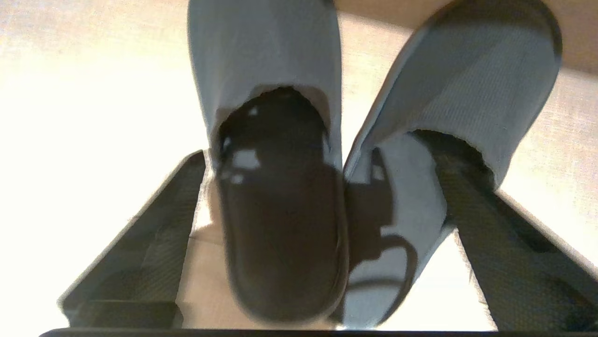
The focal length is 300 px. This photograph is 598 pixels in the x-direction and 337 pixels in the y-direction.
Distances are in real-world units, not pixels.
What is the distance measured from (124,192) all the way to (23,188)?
69mm

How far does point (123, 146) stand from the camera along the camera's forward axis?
0.213 metres

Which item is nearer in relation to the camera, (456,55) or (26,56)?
(456,55)

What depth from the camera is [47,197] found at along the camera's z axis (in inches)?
8.24

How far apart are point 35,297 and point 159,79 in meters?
0.174

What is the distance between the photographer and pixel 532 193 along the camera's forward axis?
0.734ft

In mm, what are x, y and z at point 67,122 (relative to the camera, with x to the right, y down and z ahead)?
(-163, -34, 210)

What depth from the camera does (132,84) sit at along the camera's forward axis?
0.212 m

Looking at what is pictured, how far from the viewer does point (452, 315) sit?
0.722 feet

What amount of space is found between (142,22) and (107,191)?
0.123 m

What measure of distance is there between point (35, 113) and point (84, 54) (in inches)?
2.11

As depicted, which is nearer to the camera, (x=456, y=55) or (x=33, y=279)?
(x=456, y=55)

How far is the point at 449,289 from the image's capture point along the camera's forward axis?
0.723ft

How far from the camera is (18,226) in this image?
0.208m

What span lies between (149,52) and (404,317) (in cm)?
26.6

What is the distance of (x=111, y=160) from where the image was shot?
212 millimetres

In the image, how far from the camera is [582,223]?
0.740 ft

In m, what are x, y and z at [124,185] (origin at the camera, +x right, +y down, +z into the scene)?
(-0.123, 0.011, 0.212)

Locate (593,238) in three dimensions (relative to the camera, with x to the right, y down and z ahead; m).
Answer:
(0.225, 0.052, 0.226)

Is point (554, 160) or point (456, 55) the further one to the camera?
point (554, 160)

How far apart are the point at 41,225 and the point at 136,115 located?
10.1cm
